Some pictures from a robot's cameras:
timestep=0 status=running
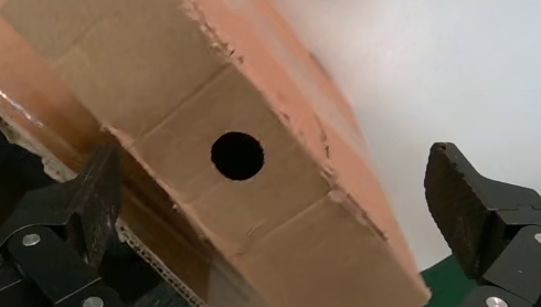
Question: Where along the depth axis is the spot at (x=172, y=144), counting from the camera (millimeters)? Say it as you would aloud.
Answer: One hundred sixty-six millimetres.

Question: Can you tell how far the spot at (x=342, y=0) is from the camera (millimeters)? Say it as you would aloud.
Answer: Three hundred seventy-eight millimetres.

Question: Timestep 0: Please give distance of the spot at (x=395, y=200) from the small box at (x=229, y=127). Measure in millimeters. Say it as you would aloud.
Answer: Three hundred thirty-one millimetres.

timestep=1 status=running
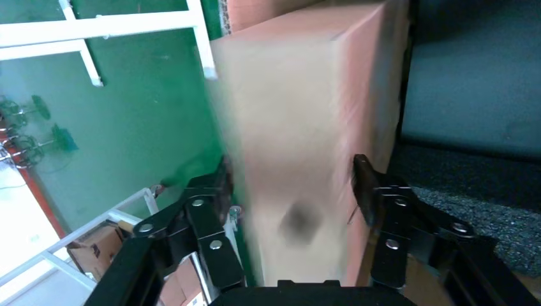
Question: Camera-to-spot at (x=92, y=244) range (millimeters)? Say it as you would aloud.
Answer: One thousand seven hundred thirty-one millimetres.

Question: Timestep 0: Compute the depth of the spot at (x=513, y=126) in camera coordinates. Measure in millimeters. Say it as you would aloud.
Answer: Four hundred twenty-nine millimetres.

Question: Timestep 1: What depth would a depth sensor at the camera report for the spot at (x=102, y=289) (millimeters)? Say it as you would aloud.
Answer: Eighty millimetres.

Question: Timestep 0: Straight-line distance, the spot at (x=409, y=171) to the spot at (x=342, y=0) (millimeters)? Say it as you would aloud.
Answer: One hundred sixty-nine millimetres.

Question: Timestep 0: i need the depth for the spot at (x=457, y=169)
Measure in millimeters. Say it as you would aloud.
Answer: One hundred forty-four millimetres.

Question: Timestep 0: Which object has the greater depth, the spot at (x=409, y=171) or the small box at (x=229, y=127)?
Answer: The spot at (x=409, y=171).

